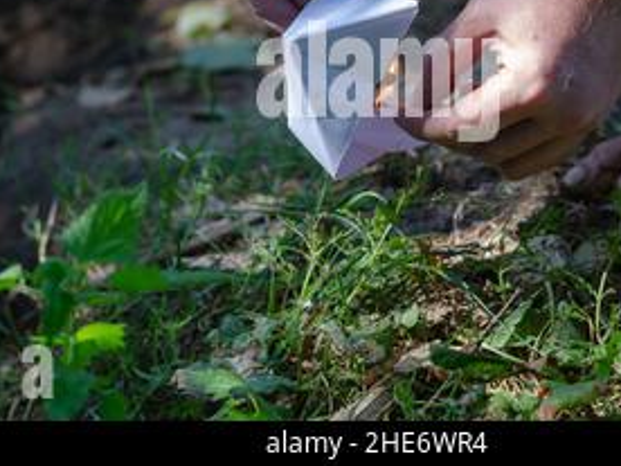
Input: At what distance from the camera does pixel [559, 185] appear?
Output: Around 115.9cm.
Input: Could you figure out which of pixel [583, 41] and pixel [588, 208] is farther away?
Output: Pixel [588, 208].
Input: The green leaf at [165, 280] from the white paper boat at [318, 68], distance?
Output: Around 12.8cm.
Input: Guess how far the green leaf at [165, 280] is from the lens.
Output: Around 100.4cm.
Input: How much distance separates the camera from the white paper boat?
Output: Around 98.5cm.
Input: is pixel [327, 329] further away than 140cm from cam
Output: Nope.
